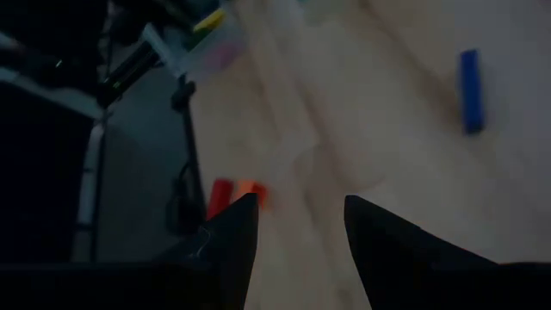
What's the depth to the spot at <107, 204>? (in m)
2.160 m

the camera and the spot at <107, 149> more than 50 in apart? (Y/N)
Y

